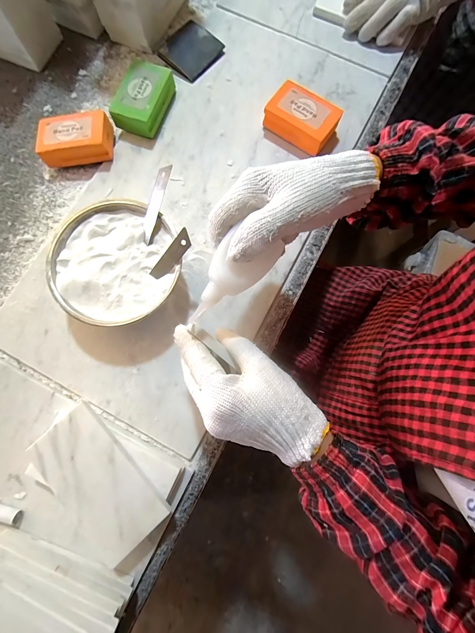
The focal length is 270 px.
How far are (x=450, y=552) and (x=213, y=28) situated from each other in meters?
0.718

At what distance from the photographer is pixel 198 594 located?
0.977 meters

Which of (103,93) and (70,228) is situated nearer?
(70,228)

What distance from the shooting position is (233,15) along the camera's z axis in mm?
441

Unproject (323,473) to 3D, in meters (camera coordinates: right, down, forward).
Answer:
(0.068, 0.124, 0.213)

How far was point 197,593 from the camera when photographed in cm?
97.7

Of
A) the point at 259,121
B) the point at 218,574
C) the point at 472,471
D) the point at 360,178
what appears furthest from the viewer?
the point at 218,574

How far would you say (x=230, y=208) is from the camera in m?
0.215

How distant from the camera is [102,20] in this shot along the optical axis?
422mm

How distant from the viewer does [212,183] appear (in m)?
0.379

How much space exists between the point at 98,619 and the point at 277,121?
580 millimetres

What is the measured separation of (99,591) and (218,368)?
0.250 m

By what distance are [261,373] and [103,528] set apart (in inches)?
9.02

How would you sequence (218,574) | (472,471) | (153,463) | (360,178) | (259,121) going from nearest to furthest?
(472,471)
(360,178)
(153,463)
(259,121)
(218,574)

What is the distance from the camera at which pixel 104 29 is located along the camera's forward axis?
0.434 metres

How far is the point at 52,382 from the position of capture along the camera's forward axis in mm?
332

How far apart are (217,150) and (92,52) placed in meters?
0.285

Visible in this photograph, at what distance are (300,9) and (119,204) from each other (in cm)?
45.0

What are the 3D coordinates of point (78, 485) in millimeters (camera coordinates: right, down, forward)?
(-163, 173, 277)

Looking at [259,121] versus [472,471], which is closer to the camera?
[472,471]

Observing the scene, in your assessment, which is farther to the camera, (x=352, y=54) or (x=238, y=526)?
(x=238, y=526)

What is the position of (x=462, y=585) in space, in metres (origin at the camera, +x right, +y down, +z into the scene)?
(0.165, 0.198, 0.198)

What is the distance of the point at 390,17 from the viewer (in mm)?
392
